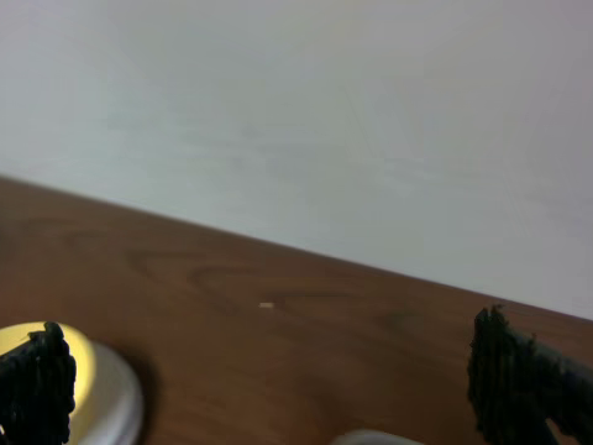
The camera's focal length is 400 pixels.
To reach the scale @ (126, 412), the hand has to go left.
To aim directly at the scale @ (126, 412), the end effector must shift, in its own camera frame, down.
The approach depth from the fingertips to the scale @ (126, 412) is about 0.16 m.
